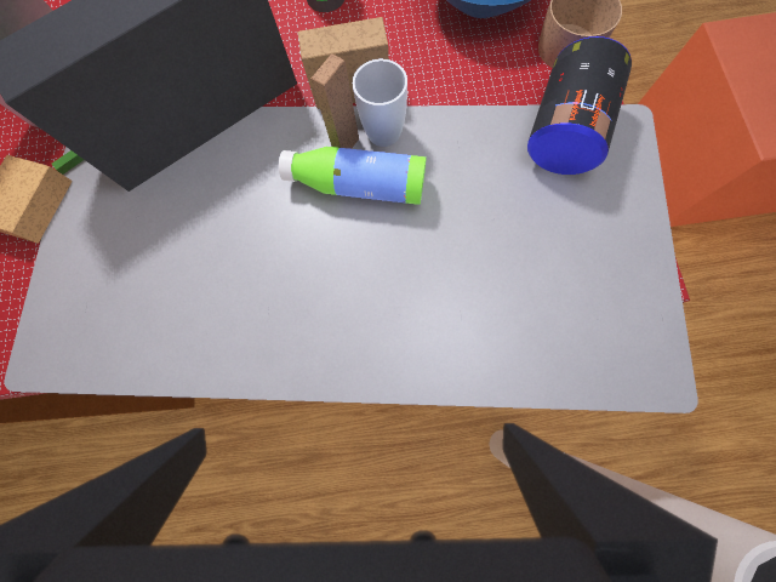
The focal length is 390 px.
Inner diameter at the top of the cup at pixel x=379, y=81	1.9 inches
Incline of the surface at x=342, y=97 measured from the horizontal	90 degrees
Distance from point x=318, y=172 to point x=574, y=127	9.4 inches
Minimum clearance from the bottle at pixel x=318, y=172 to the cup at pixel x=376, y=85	0.9 inches
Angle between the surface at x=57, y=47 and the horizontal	0 degrees
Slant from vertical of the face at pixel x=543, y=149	0 degrees
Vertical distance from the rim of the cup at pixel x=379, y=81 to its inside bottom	2.8 inches
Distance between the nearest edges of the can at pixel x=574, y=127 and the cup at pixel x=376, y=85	5.0 inches
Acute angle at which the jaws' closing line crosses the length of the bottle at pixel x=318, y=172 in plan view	9 degrees
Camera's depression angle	75 degrees
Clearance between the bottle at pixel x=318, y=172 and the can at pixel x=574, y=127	4.0 inches
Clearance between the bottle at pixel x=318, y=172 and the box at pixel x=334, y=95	0.2 inches
